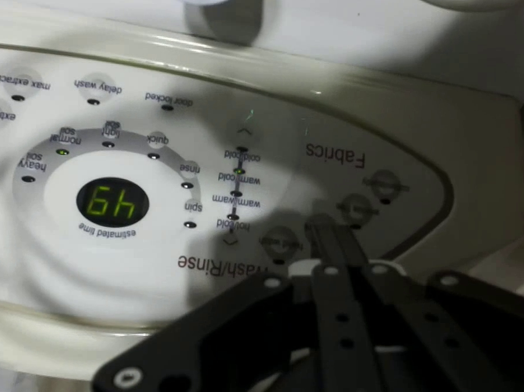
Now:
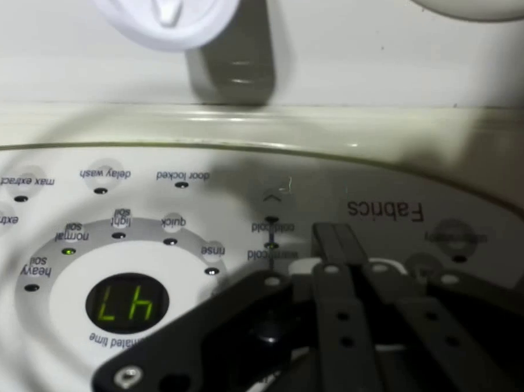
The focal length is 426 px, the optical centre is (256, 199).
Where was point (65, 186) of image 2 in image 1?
[60, 92]
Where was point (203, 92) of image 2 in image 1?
[194, 24]
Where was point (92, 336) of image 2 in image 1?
[81, 225]
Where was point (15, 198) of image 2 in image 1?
[12, 96]
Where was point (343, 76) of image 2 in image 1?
[321, 32]
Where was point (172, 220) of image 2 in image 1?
[157, 138]
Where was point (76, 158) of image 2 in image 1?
[71, 68]
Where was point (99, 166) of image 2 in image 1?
[93, 78]
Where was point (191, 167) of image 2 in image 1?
[177, 93]
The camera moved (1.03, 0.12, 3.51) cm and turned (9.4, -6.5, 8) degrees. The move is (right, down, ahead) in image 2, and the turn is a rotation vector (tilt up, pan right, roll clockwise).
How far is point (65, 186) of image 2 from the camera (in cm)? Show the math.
Match in image 1: (60, 92)
Lens distortion: small
With the camera's turn undone = (60, 92) rotated by (-9.4, 6.5, -8) degrees = (112, 190)
Parallax in x = 112 − 65 = 47 px
Pixels from centre = 112 − 256 = -144 px
Depth = (focal length × move right − pixels from centre × move ahead) ÷ parallax = (426 × 1.03 − (-144) × 3.51) ÷ 47 = (438.78 − (-505.44)) ÷ 47 = 944.22 ÷ 47 = 20.1 cm
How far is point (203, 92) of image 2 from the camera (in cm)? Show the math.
Match in image 1: (194, 24)
Lens distortion: small
With the camera's turn undone = (194, 24) rotated by (-9.4, 6.5, -8) degrees = (227, 109)
Parallax in x = 227 − 203 = 24 px
Pixels from centre = 227 − 256 = -29 px
Depth = (focal length × move right − pixels from centre × move ahead) ÷ parallax = (426 × 1.03 − (-29) × 3.51) ÷ 24 = (438.78 − (-101.79)) ÷ 24 = 540.57 ÷ 24 = 22.5 cm
